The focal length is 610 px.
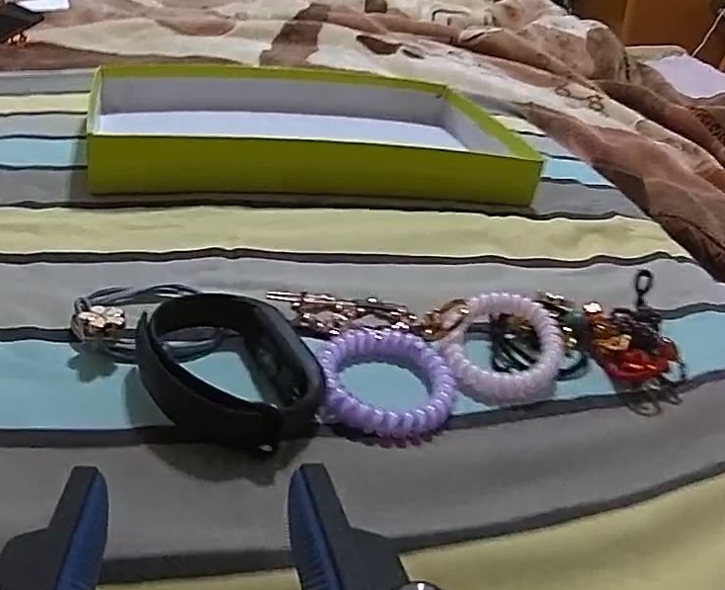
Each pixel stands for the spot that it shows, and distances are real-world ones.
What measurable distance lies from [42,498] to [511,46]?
125.7 centimetres

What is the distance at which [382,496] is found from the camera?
17.4 cm

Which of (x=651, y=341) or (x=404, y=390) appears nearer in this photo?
(x=404, y=390)

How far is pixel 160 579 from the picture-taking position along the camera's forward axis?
0.431ft

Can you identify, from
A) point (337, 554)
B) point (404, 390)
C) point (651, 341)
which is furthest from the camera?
point (651, 341)

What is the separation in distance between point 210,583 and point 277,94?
0.383 meters

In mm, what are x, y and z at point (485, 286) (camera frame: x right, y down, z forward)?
(60, -5, 292)

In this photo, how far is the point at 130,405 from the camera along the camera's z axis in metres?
0.181

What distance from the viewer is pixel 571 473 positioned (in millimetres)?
198

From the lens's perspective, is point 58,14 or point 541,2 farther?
point 541,2

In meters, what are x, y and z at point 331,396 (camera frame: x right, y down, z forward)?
(-0.010, 0.033, 0.198)

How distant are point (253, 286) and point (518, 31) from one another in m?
1.308

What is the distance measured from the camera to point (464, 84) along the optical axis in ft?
2.970

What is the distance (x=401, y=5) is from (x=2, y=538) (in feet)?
4.833

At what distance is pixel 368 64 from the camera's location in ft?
3.028

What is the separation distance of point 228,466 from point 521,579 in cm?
9.3

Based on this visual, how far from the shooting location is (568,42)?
1.315 meters

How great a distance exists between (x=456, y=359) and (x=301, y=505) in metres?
0.136

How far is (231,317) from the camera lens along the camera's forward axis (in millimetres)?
213

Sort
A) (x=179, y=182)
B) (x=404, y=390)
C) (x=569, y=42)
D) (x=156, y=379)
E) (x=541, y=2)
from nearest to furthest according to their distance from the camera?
(x=156, y=379)
(x=404, y=390)
(x=179, y=182)
(x=569, y=42)
(x=541, y=2)

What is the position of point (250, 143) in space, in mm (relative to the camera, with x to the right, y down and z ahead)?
(-56, -79, 306)

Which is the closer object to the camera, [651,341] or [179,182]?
[651,341]

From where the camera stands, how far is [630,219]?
1.342ft
